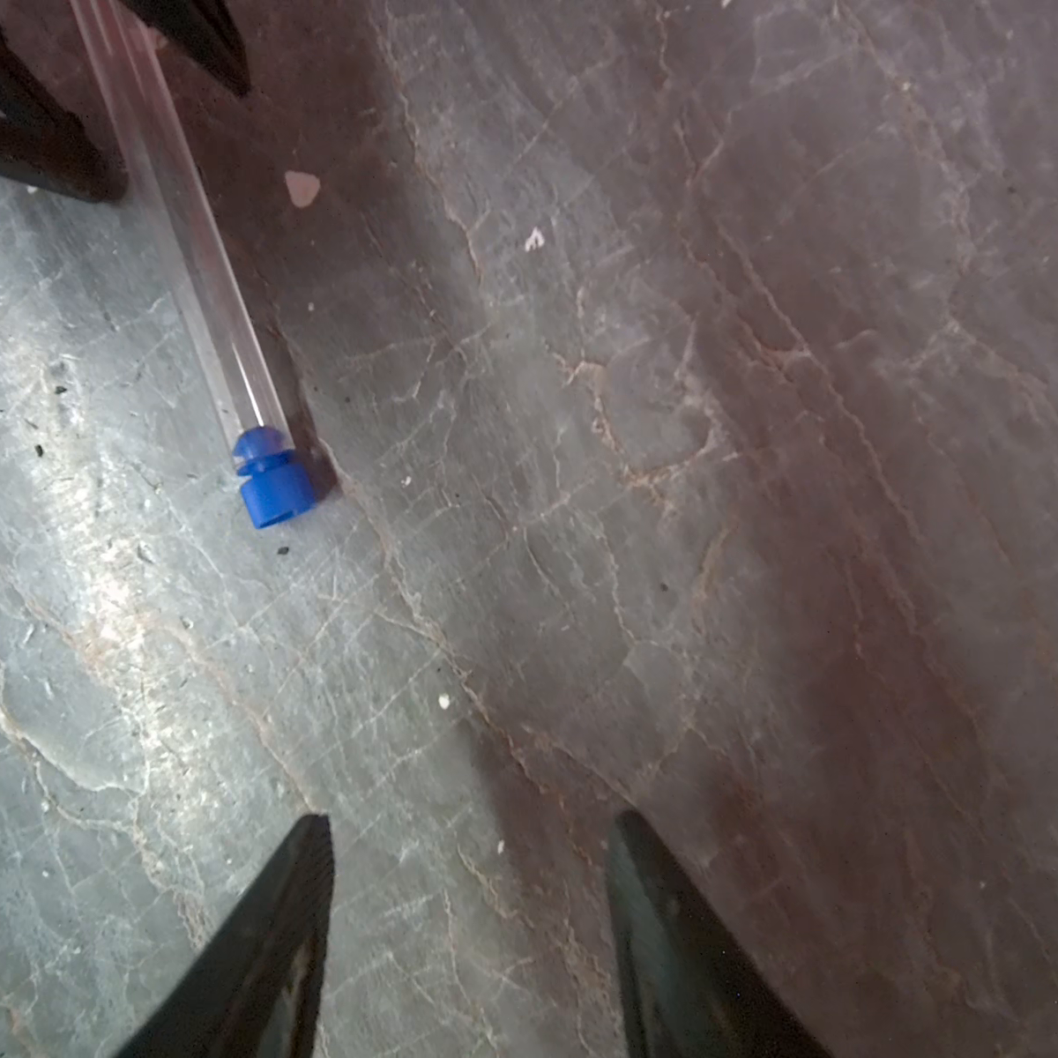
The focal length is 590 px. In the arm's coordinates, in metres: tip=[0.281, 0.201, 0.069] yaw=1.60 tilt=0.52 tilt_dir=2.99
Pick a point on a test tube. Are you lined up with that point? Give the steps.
Test tube: at (163, 174)
Spot straight below the gripper: (443, 746)
Error right in the picture ≈ -0.070 m
Error up in the picture ≈ 0.133 m
Picture right, in the arm's axes = (cos(yaw), sin(yaw)) = (cos(1.60), sin(1.60)) = (-0.029, 1.000)
Picture up, in the arm's axes = (-sin(yaw), cos(yaw)) = (-1.000, -0.029)
Move = error right · picture right + error up · picture up = -0.070 · (-0.029, 1.000) + 0.133 · (-1.000, -0.029) = (-0.131, -0.074) m
Target = tip + move = (0.281, 0.201) + (-0.131, -0.074) = (0.150, 0.127) m
Distance to move = √((-0.131)² + (-0.074)²) = 0.150 m
Lined up (within 0.02 m)? 0.150 ≥ 0.02, so no
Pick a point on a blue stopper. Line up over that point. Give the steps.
Blue stopper: at (280, 497)
Spot straight below the gripper: (443, 746)
Error right in the picture ≈ -0.039 m
Error up in the picture ≈ 0.058 m
Picture right, in the arm's axes = (cos(yaw), sin(yaw)) = (cos(1.60), sin(1.60)) = (-0.029, 1.000)
Picture up, in the arm's axes = (-sin(yaw), cos(yaw)) = (-1.000, -0.029)
Move = error right · picture right + error up · picture up = -0.039 · (-0.029, 1.000) + 0.058 · (-1.000, -0.029) = (-0.057, -0.041) m
Target = tip + move = (0.281, 0.201) + (-0.057, -0.041) = (0.224, 0.160) m
Distance to move = √((-0.057)² + (-0.041)²) = 0.070 m
Lined up before the move (within 0.02 m)? 0.070 ≥ 0.02, so no
